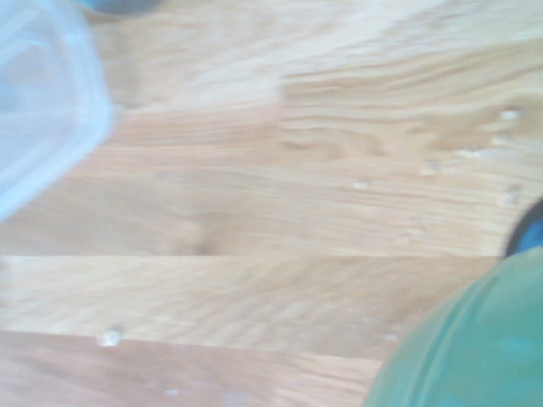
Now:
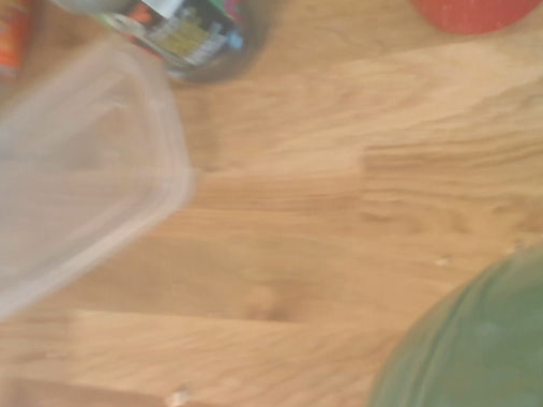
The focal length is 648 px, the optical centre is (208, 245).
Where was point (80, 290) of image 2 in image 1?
[7, 236]
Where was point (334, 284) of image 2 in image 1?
[258, 215]
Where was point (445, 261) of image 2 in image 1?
[364, 186]
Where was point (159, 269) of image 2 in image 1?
[86, 210]
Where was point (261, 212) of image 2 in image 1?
[188, 147]
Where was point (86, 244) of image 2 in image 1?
[12, 188]
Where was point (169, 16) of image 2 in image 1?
out of view
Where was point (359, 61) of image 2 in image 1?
out of view
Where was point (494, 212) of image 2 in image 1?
[412, 134]
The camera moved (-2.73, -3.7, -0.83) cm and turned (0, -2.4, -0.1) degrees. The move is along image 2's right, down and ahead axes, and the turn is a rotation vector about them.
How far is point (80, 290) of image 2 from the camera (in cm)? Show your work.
In image 1: (7, 236)
Lens distortion: small
Corrected for the turn = (7, 236) rotated by (0, 2.4, 0.1) degrees = (36, 236)
Disparity in y = 236 - 290 = -54 px
Pixels from centre = 236 - 245 = -9 px
Depth = (focal length * move down - pixels from centre * move ahead) / disparity = (648 * (-3.7) - (-9) * (-0.83)) / (-54) = (-2397.6 - 7.47) / (-54) = -2405.07 / (-54) = 44.5 cm
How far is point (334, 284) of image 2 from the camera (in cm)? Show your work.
In image 1: (258, 215)
Lens distortion: small
Corrected for the turn = (258, 215) rotated by (0, 2.4, 0.1) degrees = (285, 215)
Disparity in y = 215 - 284 = -69 px
Pixels from centre = 215 - 245 = -30 px
Depth = (focal length * move down - pixels from centre * move ahead) / disparity = (648 * (-3.7) - (-30) * (-0.83)) / (-69) = (-2397.6 - 24.9) / (-69) = -2422.5 / (-69) = 35.1 cm
